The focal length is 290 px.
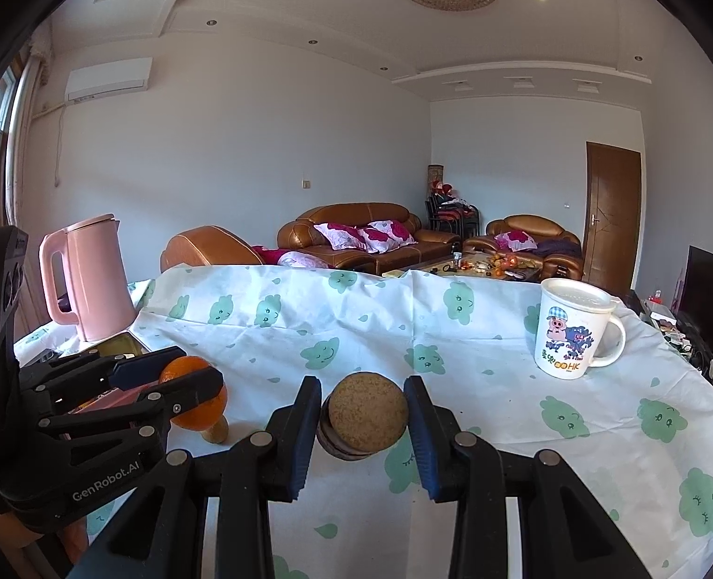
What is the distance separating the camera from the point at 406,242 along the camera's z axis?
314.2 centimetres

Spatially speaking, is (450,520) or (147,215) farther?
(147,215)

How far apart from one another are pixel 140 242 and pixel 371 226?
2325 mm

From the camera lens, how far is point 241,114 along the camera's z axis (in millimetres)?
2232

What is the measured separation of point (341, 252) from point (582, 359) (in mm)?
2239

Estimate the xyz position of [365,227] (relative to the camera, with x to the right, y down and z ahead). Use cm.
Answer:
(9.5, -67.2, 307.9)

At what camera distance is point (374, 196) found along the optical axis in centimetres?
366.3

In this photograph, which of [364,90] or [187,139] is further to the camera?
[364,90]

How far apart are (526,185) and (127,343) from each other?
14.657ft

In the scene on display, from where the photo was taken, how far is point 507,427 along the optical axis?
0.200 meters

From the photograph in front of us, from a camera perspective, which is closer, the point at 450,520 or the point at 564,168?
the point at 450,520

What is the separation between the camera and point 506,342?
33.9 cm

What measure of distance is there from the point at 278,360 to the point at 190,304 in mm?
247

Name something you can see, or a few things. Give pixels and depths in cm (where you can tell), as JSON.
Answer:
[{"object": "round brown cork-like fruit", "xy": [364, 414], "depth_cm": 9.9}, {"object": "orange", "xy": [202, 417], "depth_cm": 13.7}, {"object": "cloud-print tablecloth", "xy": [357, 325], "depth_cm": 39.2}, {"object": "pink kettle", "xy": [88, 283]}, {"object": "white cartoon mug", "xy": [573, 334], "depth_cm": 23.4}]

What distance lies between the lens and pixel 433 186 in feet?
13.773

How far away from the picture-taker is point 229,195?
237.4 cm

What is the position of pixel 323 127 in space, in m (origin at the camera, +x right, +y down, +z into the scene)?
(-0.377, -1.873, 2.915)

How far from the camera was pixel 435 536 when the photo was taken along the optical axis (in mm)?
116
